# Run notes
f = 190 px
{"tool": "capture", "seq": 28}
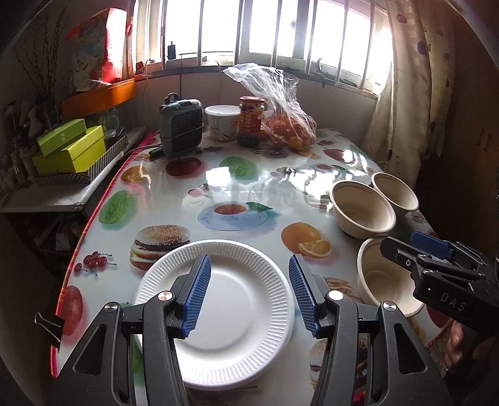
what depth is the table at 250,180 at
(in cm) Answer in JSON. {"answer_cm": 38.3}
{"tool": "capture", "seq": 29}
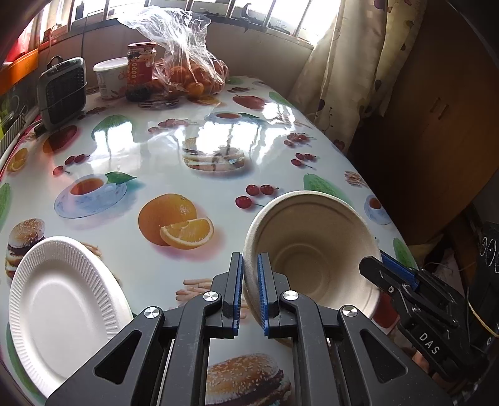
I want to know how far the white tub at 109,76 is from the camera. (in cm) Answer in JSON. {"answer_cm": 25.8}
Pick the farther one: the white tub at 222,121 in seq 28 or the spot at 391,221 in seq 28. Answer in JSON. {"answer": "white tub at 222,121 in seq 28"}
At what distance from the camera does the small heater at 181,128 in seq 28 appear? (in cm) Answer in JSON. {"answer_cm": 39.5}
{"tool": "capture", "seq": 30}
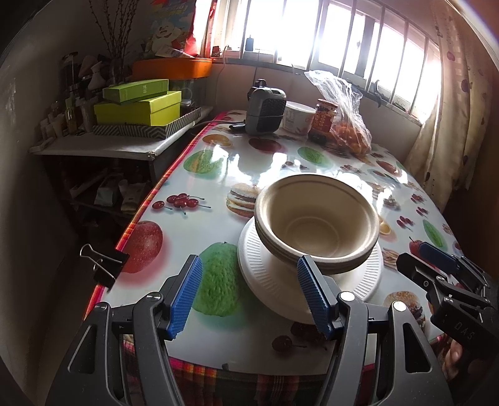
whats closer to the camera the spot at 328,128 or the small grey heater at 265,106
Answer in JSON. {"answer": "small grey heater at 265,106"}
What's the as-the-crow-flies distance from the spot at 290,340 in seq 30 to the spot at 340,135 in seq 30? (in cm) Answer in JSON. {"answer_cm": 58.5}
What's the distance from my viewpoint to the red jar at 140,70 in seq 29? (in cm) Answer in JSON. {"answer_cm": 26.5}
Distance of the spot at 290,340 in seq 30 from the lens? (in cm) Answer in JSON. {"answer_cm": 15.0}
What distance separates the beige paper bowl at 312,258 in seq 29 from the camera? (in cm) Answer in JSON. {"answer_cm": 17.9}
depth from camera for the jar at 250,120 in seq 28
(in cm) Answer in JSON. {"answer_cm": 45.5}
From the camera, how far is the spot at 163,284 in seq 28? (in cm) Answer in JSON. {"answer_cm": 20.4}
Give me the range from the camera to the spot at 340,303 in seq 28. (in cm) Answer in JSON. {"answer_cm": 6.8}
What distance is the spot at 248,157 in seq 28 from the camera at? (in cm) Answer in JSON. {"answer_cm": 45.7}
